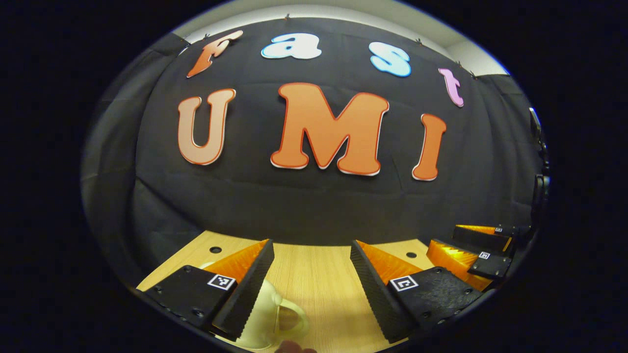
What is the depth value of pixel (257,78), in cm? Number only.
40.1
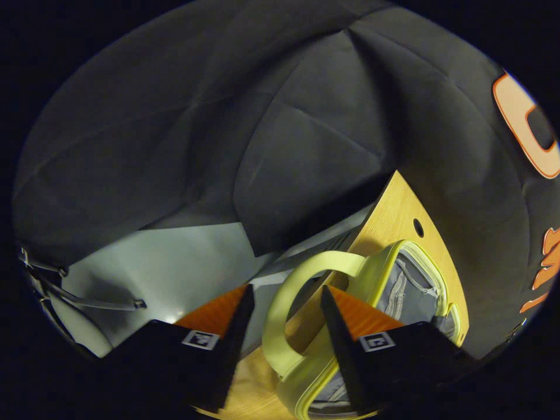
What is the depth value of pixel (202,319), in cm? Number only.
8.3
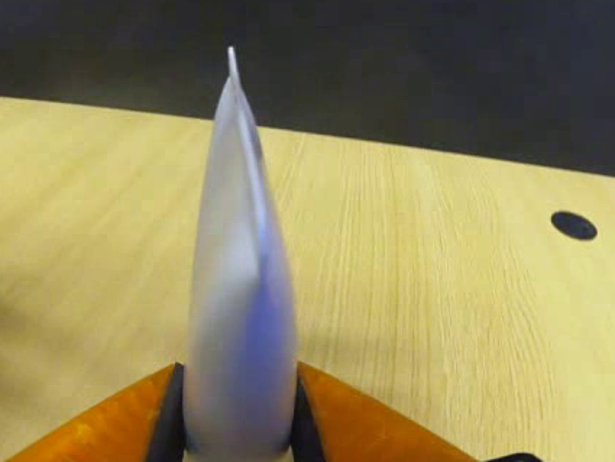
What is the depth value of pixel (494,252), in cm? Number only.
38.6
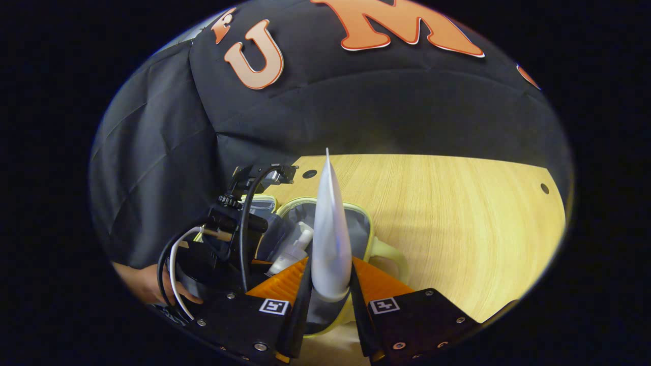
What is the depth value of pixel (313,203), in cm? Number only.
33.7
